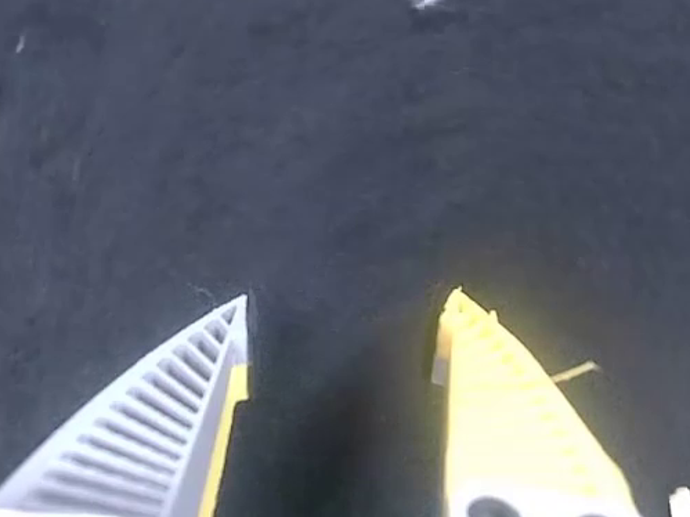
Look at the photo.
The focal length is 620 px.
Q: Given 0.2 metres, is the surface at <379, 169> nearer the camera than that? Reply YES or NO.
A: YES
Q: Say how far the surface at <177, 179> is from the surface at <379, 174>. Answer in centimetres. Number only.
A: 5.1
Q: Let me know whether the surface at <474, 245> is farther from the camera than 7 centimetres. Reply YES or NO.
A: YES
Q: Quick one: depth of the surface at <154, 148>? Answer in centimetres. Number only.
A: 14.3
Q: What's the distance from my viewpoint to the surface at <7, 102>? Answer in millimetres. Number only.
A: 133
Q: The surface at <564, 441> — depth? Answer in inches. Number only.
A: 3.6
